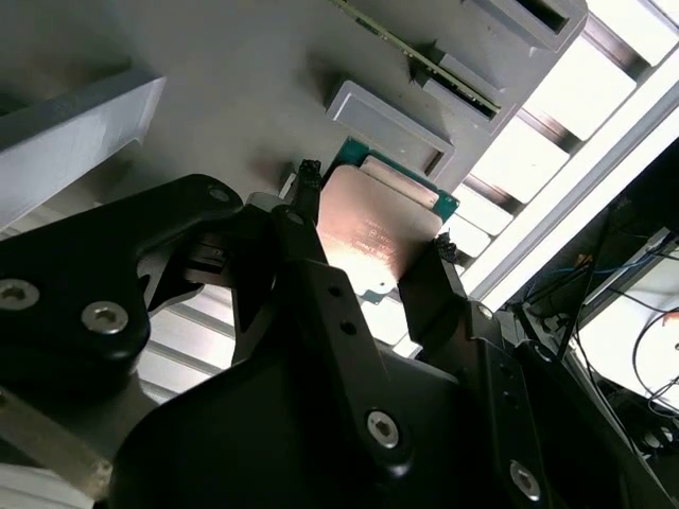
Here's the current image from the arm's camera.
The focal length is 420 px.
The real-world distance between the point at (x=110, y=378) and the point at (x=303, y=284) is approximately 4 cm.
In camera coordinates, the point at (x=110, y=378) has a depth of 6 cm.
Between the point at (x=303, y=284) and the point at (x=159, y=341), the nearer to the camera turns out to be the point at (x=303, y=284).
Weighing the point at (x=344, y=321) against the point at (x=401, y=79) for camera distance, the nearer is the point at (x=344, y=321).
